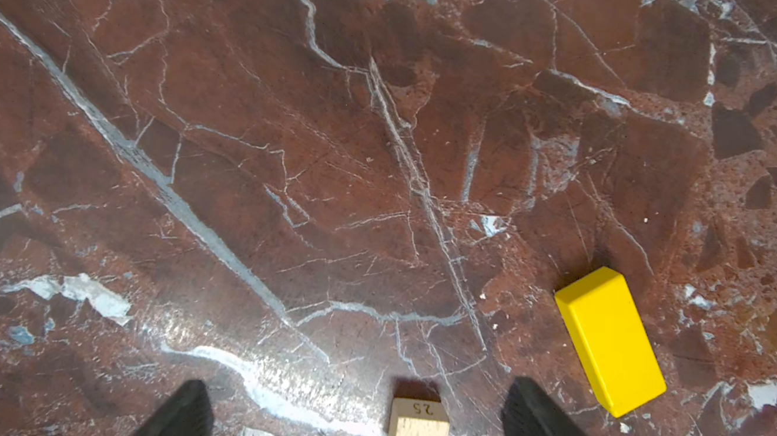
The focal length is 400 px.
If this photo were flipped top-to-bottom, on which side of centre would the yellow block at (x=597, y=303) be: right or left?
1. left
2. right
2
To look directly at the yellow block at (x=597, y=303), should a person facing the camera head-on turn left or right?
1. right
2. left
2
